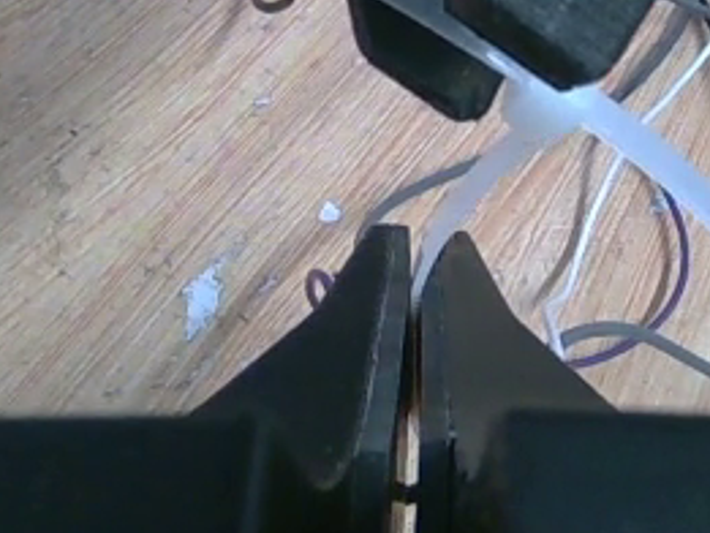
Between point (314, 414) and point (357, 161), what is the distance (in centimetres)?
17.3

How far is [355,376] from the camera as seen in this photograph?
3.62 inches

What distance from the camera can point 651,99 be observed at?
269mm

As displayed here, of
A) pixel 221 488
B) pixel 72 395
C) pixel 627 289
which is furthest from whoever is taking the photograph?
pixel 627 289

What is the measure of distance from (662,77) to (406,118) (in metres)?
0.07

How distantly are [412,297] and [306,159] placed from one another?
0.14m

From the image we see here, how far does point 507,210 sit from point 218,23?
88 mm

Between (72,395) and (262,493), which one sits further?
(72,395)

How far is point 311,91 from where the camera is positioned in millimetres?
262

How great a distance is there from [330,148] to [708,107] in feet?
0.33

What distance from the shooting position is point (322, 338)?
10.2 centimetres

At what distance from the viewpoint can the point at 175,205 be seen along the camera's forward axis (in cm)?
24.4

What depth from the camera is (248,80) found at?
26.1 cm

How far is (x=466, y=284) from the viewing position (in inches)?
4.64

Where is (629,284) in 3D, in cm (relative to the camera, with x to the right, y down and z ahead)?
(6.3, 0.4, 24.4)

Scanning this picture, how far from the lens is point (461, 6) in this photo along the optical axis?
6.8cm

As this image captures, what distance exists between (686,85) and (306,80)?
0.10 meters

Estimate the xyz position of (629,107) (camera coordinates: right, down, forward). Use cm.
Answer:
(7.0, -4.1, 26.7)

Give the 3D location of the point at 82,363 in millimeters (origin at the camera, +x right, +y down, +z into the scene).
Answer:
(-55, 19, 225)

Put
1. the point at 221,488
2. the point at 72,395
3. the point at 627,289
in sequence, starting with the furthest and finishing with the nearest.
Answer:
the point at 627,289 > the point at 72,395 > the point at 221,488

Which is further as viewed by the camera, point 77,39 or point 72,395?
point 77,39

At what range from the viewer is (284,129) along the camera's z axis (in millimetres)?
256
